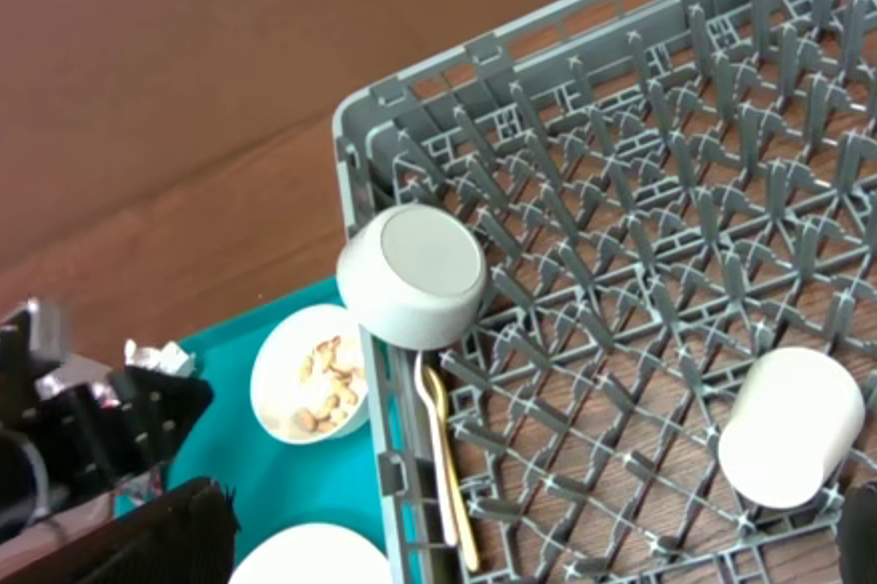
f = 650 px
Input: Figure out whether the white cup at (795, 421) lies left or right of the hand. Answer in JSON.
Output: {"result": "right"}
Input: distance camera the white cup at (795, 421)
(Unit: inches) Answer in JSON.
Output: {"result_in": 13.8}
